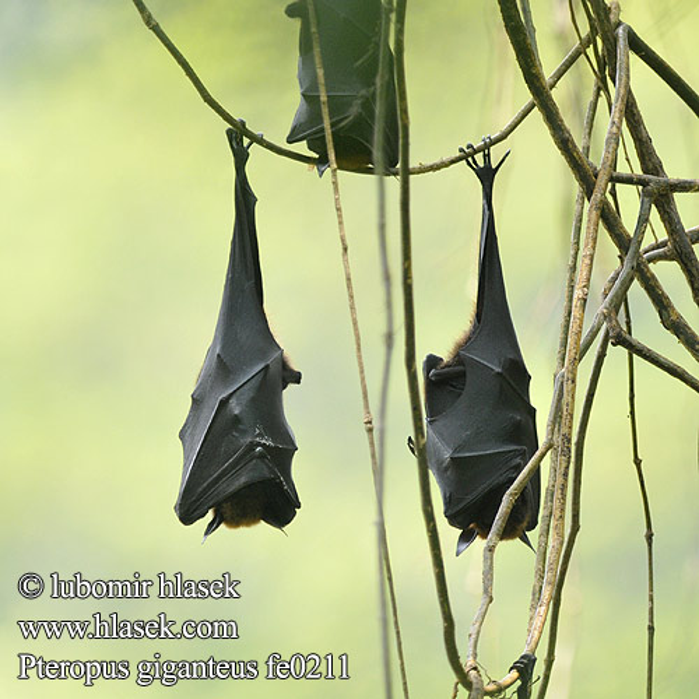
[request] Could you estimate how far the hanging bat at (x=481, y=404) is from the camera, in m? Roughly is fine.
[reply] 1.39 m
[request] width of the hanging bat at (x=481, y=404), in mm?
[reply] 88 mm
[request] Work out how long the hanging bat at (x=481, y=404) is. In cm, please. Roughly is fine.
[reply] 32 cm
